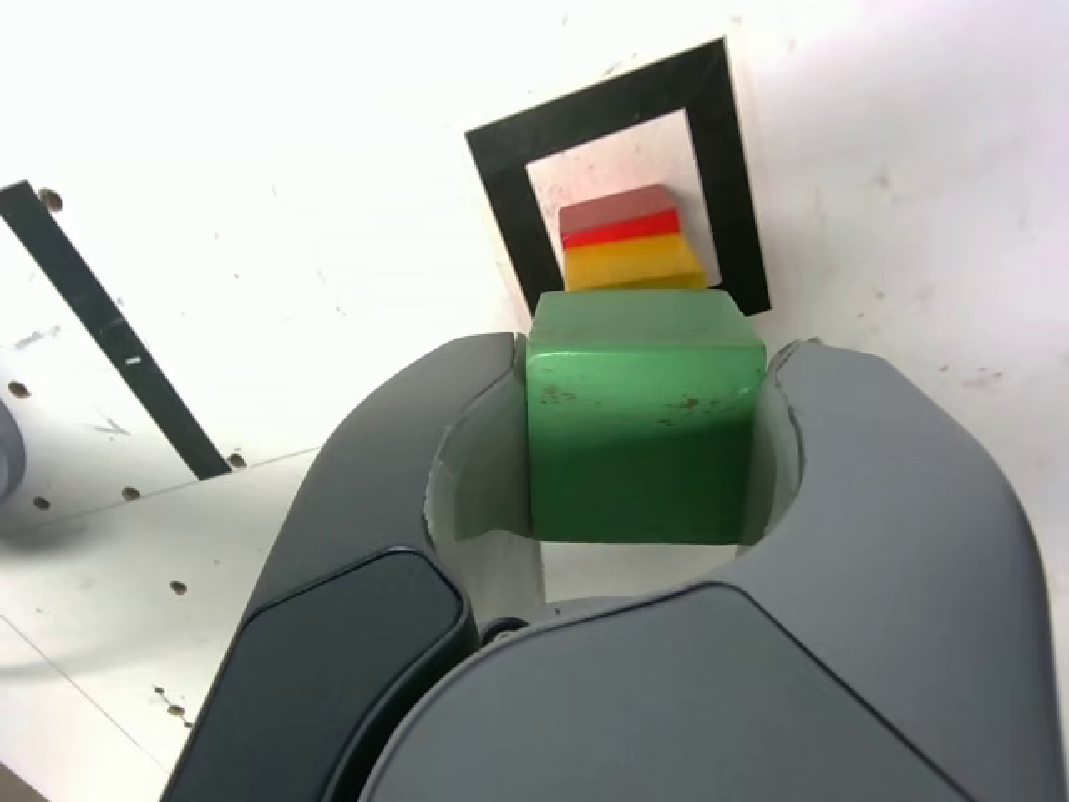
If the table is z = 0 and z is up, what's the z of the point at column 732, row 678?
8.8 in.
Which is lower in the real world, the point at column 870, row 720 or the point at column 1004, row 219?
The point at column 1004, row 219.
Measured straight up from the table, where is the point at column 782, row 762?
9.1 in.
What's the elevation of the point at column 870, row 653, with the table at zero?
8.7 in.
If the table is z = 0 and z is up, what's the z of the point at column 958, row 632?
8.7 in.
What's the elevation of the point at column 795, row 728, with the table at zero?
9.0 in.
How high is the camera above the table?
10.2 in.
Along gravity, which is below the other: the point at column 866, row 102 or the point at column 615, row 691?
The point at column 866, row 102.
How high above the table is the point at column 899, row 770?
9.1 in.
